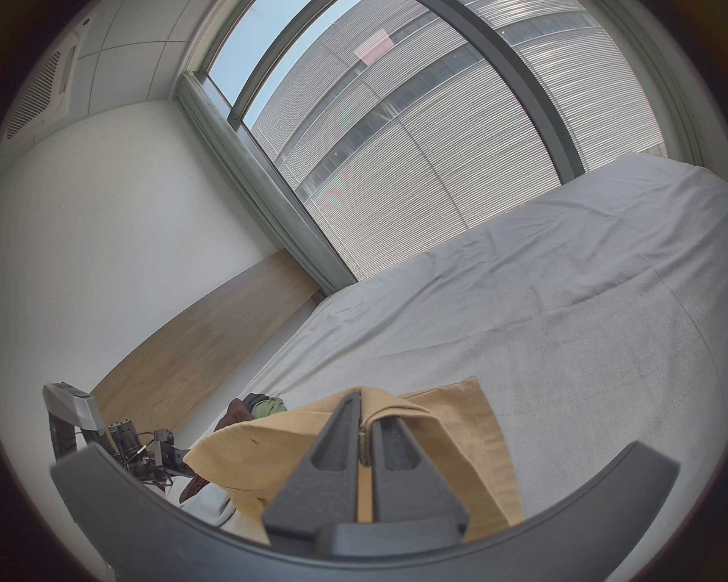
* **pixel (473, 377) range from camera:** 23 cm
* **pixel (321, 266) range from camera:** 127 cm
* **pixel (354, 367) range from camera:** 45 cm
